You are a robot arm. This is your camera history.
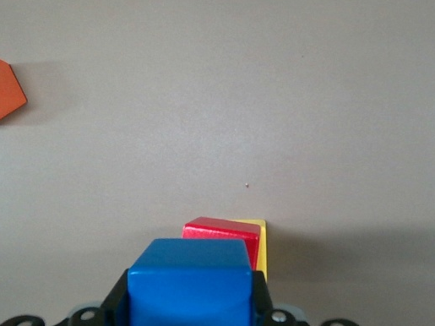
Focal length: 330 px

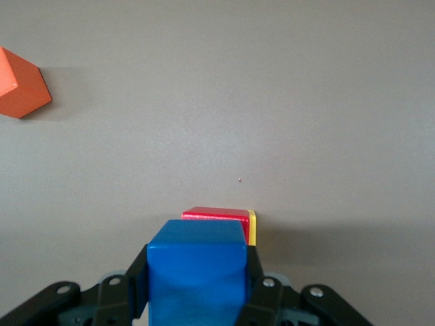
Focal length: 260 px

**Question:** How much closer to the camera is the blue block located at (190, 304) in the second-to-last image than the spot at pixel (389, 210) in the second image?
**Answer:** 13.4 centimetres

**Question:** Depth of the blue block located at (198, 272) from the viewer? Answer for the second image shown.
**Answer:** 13.6 centimetres

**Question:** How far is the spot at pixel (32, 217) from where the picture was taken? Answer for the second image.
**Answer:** 31.6 centimetres

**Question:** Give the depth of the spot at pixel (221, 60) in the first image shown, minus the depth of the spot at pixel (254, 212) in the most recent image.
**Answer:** 4.4 centimetres

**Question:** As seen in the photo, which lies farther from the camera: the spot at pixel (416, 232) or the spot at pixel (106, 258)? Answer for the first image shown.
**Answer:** The spot at pixel (106, 258)

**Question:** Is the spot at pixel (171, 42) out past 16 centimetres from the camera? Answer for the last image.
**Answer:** Yes

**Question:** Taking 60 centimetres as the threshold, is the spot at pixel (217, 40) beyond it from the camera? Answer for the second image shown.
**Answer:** No

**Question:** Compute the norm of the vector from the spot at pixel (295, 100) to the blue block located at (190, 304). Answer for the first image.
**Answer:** 22.3 centimetres

